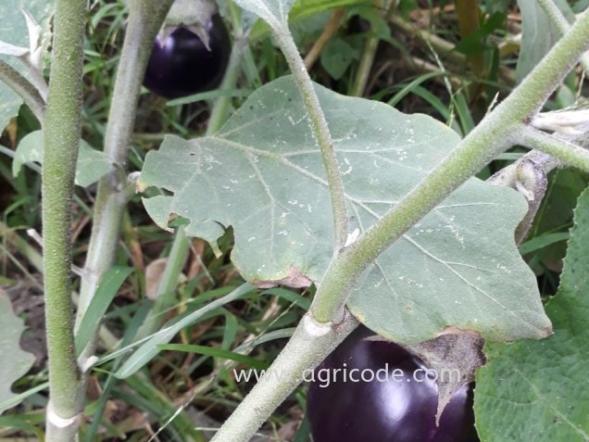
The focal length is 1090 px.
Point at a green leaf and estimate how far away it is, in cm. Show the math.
Pixel: (376, 180)
Endpoints: (165, 138), (537, 291)
Size in pixels = sqrt((537 - 165)^2 + (291 - 138)^2) = 402 px
Physical size: about 19.7 cm
Depth = focal length * physical size / size in pixels = 1090 * 19.7 / 402 = 53.4 cm
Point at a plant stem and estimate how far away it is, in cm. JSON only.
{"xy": [121, 133], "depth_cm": 58.5}
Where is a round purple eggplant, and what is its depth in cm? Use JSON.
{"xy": [390, 423], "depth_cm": 54.8}
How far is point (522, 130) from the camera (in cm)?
40.8
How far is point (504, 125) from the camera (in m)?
0.406
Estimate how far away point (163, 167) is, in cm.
54.0
